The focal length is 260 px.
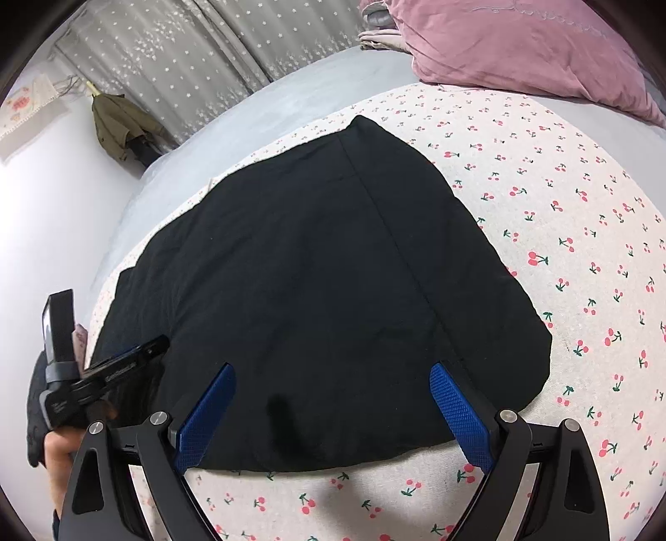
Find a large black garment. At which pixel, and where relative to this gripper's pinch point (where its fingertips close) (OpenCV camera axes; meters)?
(316,283), offset (-0.014, -0.041, 0.057)

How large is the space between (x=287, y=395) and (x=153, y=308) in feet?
0.75

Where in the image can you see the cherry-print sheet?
(583, 249)

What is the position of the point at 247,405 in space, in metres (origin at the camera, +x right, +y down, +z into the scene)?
(-0.058, 0.077, 0.155)

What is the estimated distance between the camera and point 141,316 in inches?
10.55

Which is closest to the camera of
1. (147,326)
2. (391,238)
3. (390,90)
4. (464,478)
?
(464,478)

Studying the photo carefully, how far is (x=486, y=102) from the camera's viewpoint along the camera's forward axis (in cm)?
26.4

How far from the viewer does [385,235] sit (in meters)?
0.18

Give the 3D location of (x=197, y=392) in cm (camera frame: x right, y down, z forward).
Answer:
(-5.2, 3.9, 8.4)

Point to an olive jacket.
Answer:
(121, 124)

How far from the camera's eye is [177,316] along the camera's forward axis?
0.23 m

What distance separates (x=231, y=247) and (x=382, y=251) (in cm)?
16.0

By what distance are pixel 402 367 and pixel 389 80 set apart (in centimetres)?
56.7

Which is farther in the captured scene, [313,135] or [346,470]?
[313,135]

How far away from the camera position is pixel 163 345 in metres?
0.21

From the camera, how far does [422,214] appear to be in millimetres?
172

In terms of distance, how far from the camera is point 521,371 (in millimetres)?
105

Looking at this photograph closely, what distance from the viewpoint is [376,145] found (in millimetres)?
239

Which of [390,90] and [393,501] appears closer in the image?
[393,501]

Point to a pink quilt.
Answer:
(520, 45)

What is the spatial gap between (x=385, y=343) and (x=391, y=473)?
0.284ft
